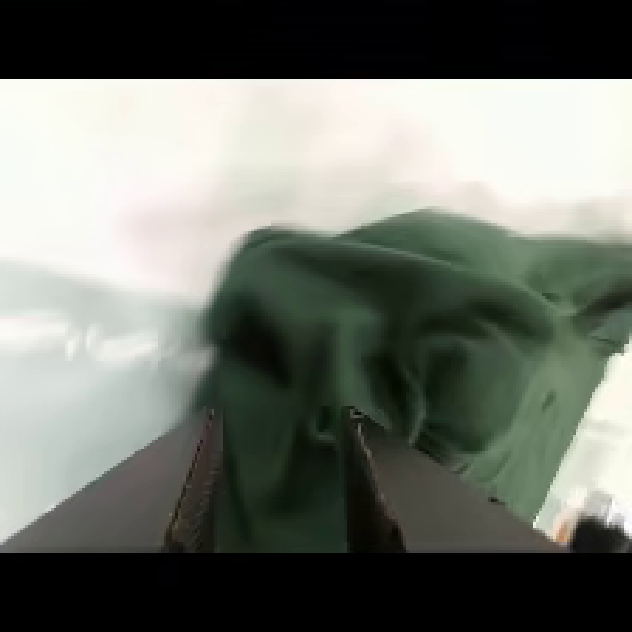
estimated depth of the surface at (26, 359): 8 in
the surface at (447, 181) depth (from camera): 13 in
closer: the surface at (246, 215) or the surface at (46, 303): the surface at (46, 303)
